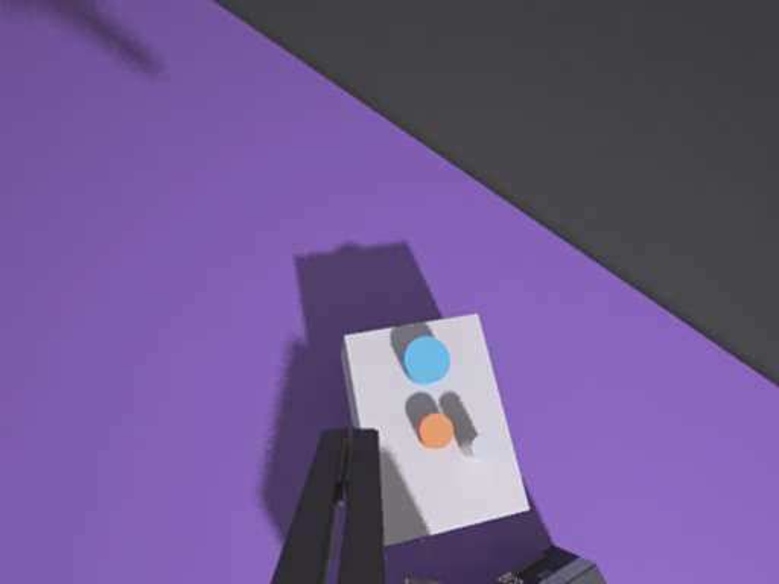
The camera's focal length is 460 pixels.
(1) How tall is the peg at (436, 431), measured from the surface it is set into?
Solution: 0.5 inches
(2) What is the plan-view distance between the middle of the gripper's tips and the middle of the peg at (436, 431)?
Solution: 2.4 inches
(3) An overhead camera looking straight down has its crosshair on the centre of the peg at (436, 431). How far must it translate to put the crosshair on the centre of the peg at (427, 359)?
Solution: 1.7 inches
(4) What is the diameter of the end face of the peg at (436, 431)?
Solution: 0.8 inches
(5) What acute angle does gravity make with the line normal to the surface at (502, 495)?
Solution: 0°
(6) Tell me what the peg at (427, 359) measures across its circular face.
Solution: 1.2 inches
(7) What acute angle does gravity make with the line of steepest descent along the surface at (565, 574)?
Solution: 1°
